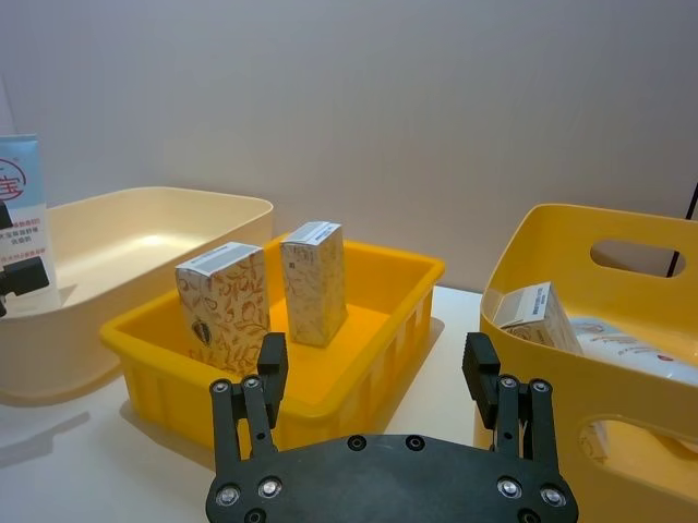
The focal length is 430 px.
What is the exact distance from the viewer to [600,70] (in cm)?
39.1

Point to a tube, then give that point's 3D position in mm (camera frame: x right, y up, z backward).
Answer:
(638, 347), at (226, -67, -333)

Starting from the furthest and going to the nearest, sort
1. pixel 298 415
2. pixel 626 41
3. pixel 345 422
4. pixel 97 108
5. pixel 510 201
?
pixel 97 108, pixel 510 201, pixel 626 41, pixel 345 422, pixel 298 415

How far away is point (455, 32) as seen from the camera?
0.42 metres

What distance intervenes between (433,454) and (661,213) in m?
0.42

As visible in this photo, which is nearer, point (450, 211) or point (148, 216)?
point (450, 211)

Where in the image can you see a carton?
(534, 316)

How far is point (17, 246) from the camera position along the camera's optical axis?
0.40m

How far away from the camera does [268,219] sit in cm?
52.7

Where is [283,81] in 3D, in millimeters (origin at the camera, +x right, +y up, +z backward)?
(-81, 216, -511)

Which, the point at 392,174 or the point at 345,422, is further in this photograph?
the point at 392,174

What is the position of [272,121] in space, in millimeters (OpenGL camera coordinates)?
(-99, 176, -537)

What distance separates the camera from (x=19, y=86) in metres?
0.69

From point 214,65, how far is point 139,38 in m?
0.12

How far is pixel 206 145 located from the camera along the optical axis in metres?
0.59

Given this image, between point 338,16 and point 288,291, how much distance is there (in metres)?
0.31

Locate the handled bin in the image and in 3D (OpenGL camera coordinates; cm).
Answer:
[567, 251], at (22.3, 1.1, -43.9)

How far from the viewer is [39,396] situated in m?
0.32

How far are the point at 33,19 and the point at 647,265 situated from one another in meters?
0.87

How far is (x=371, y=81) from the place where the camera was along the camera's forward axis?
1.546 ft
